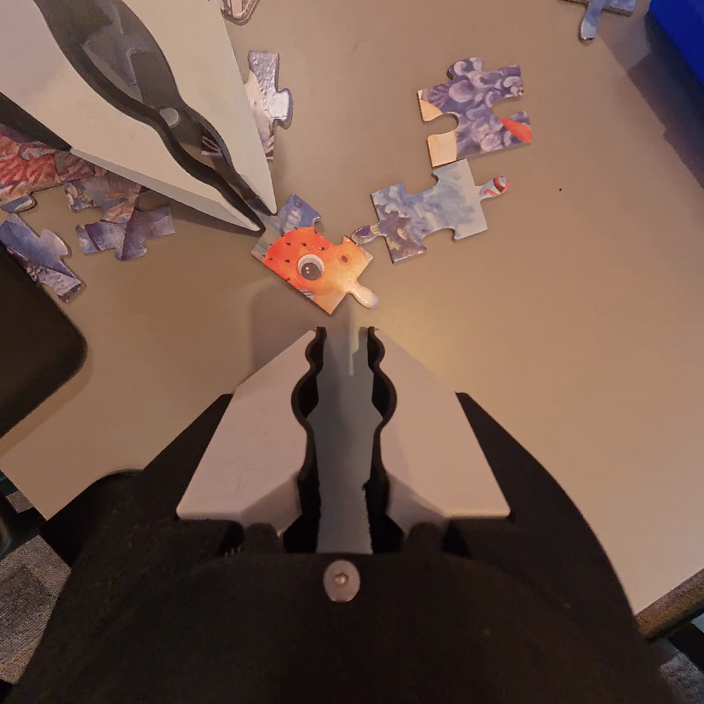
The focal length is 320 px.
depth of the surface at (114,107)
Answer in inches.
3.7 inches.
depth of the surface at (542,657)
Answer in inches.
1.6 inches.
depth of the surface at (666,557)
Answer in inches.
6.4 inches.
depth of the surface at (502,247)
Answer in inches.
6.1 inches.
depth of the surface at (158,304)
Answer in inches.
6.1 inches.
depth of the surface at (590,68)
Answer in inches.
5.9 inches.
